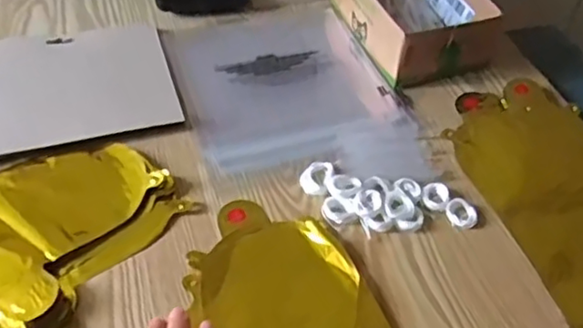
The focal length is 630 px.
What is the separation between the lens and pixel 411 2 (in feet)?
2.482

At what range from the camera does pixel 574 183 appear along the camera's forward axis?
572mm

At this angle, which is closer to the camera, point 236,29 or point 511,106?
point 511,106

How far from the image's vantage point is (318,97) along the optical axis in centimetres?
66.8

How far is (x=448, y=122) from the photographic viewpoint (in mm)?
639

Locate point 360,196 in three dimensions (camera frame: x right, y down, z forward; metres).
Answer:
(0.061, 0.028, 0.548)

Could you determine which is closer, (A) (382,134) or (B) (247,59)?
(A) (382,134)

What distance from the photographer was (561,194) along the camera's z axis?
56.2cm

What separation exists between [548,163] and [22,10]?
0.604 metres

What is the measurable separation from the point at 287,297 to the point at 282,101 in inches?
9.52

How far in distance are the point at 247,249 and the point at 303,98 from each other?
20.7 centimetres

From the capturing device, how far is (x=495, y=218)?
549mm

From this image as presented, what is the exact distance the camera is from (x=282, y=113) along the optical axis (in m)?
0.649

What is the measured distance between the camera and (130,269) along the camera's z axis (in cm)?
51.0

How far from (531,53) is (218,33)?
1.267 feet

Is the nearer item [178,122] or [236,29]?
[178,122]

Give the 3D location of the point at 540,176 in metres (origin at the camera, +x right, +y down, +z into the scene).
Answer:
(0.238, 0.012, 0.578)

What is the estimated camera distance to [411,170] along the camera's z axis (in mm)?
586

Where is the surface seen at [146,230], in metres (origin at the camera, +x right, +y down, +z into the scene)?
(-0.118, 0.055, 0.536)

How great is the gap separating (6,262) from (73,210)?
64 mm

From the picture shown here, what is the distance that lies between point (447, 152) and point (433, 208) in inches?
3.22

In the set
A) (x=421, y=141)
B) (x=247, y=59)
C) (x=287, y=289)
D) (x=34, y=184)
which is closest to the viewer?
(x=287, y=289)

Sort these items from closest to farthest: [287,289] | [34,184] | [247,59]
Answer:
1. [287,289]
2. [34,184]
3. [247,59]
